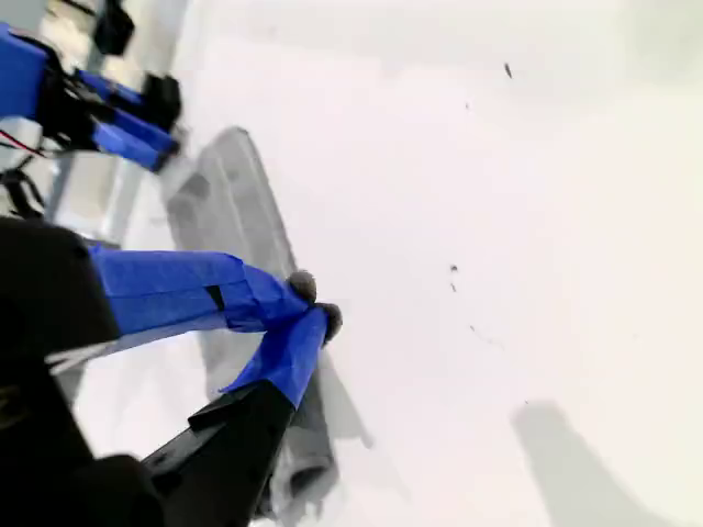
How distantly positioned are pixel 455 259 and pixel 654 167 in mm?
80

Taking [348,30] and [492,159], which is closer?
[492,159]

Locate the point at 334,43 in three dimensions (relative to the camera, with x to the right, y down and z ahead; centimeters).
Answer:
(-1.2, -12.6, 28.7)

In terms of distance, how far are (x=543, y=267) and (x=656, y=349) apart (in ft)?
0.151

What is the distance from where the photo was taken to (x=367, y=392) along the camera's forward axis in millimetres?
235

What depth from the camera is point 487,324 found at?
0.643ft

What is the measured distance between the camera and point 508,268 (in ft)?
0.633

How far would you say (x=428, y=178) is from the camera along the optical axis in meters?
0.227

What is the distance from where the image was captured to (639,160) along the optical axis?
6.33 inches

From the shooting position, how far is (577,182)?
176mm

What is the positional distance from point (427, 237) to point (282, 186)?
0.113 meters

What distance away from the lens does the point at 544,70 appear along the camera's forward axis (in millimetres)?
189

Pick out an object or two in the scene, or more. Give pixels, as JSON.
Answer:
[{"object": "towel", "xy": [237, 208]}]

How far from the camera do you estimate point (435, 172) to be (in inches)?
8.84

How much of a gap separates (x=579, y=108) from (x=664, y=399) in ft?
0.331

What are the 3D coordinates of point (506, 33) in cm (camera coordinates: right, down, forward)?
(6.2, -9.4, 20.4)

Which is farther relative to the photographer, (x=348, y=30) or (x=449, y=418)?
(x=348, y=30)

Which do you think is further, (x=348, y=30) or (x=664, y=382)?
(x=348, y=30)
